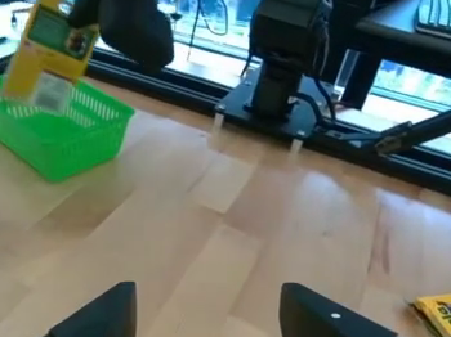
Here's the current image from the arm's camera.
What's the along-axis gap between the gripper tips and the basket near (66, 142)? about 300 mm
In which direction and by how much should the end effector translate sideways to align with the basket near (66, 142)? left 108 mm
